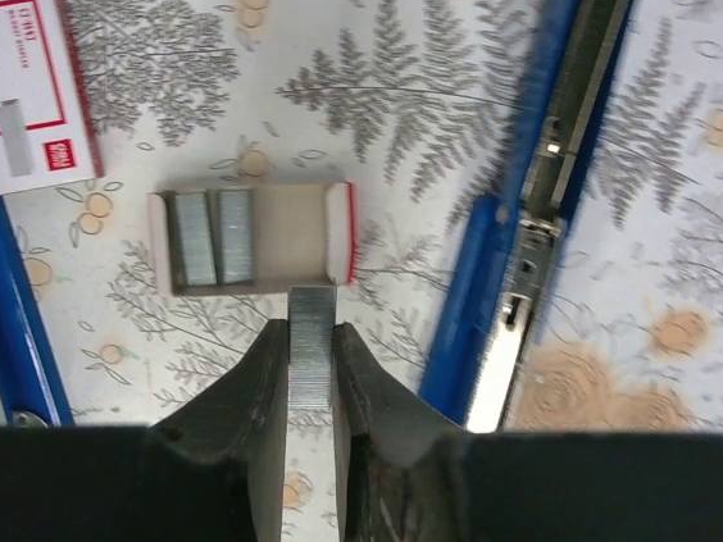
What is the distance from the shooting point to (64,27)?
0.181 meters

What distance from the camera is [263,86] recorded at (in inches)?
7.88

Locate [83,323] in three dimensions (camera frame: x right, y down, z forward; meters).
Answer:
(-0.108, 0.021, 0.207)

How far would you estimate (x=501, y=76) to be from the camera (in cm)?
20.9

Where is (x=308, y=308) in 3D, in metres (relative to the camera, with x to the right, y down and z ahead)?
(-0.014, 0.010, 0.144)

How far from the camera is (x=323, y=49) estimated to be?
7.89 inches

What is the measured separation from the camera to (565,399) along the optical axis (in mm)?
234

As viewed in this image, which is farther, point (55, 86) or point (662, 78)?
point (662, 78)

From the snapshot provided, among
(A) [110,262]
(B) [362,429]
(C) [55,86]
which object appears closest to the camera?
(B) [362,429]

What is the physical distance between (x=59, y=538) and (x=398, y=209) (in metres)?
0.191

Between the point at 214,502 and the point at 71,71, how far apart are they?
0.601 ft

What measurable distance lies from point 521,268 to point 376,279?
0.055 m

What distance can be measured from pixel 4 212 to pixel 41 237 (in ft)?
0.052

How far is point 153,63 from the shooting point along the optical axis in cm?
19.5

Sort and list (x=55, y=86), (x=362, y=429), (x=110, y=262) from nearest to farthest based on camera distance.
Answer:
1. (x=362, y=429)
2. (x=55, y=86)
3. (x=110, y=262)

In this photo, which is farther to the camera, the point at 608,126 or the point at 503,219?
the point at 608,126

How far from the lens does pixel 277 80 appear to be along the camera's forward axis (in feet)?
0.658

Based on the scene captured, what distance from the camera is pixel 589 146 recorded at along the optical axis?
19.0cm

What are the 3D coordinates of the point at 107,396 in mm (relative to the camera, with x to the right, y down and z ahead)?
(-102, 50, 213)

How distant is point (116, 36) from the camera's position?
0.192m

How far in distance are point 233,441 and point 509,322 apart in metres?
0.140

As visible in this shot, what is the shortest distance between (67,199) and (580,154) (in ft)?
0.601
